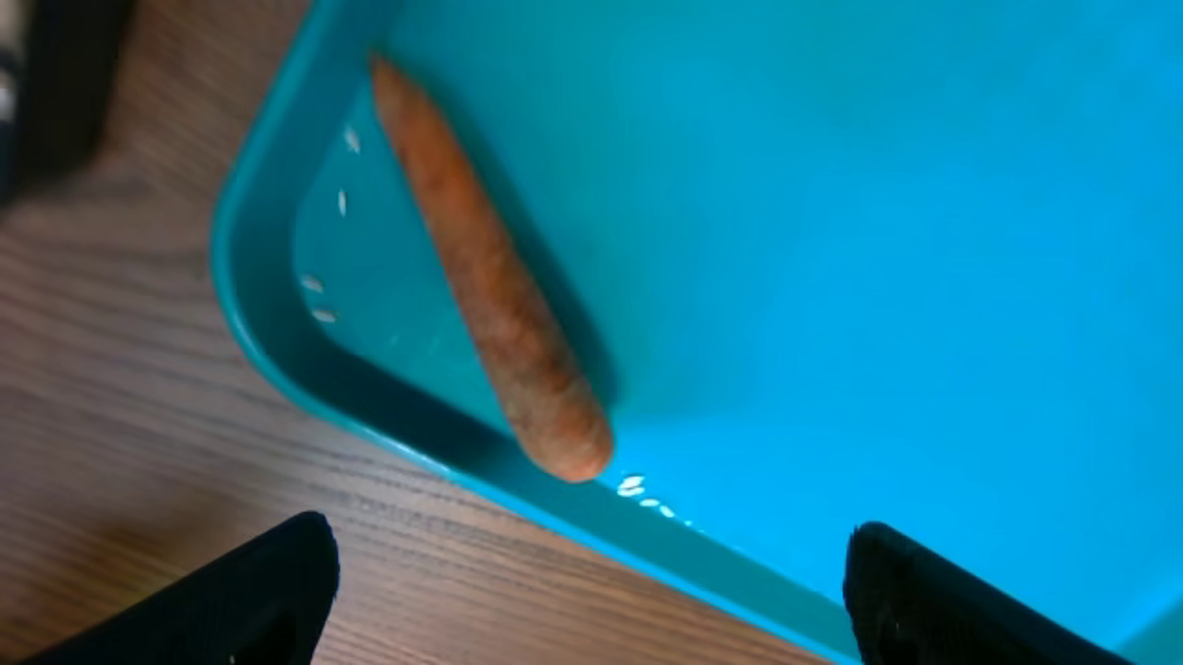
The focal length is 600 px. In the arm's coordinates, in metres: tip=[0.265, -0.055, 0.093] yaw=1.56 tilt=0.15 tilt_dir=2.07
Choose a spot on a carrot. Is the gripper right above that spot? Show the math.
Carrot: pixel (548, 399)
Where the gripper would land: (557, 359)
Offset right in the picture ~ -0.003 m
Offset up in the picture ~ -0.010 m
Picture right, in the arm's axes = (cos(yaw), sin(yaw)) = (cos(1.56), sin(1.56)) = (0.011, 1.000)
Picture up, in the arm's axes = (-sin(yaw), cos(yaw)) = (-1.000, 0.011)
Move = offset right * picture right + offset up * picture up = -0.003 * (0.011, 1.000) + (-0.010) * (-1.000, 0.011) = (0.010, -0.003) m
Goal = tip + move = (0.265, -0.055) + (0.010, -0.003) = (0.275, -0.058) m
Distance to move = sqrt(0.010**2 + (-0.003)**2) = 0.010 m
Lined up (within 0.02 m)? 0.010 < 0.02, so yes
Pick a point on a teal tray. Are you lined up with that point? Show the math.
Teal tray: pixel (836, 193)
Where the gripper would land: (557, 359)
Offset right in the picture ~ 0.084 m
Offset up in the picture ~ 0.041 m
Picture right, in the arm's axes = (cos(yaw), sin(yaw)) = (cos(1.56), sin(1.56)) = (0.011, 1.000)
Picture up, in the arm's axes = (-sin(yaw), cos(yaw)) = (-1.000, 0.011)
Move = offset right * picture right + offset up * picture up = 0.084 * (0.011, 1.000) + 0.041 * (-1.000, 0.011) = (-0.040, 0.084) m
Goal = tip + move = (0.265, -0.055) + (-0.040, 0.084) = (0.225, 0.029) m
Distance to move = sqrt((-0.040)**2 + 0.084**2) = 0.093 m
Lined up (within 0.02 m)? 0.093 >= 0.02, so no
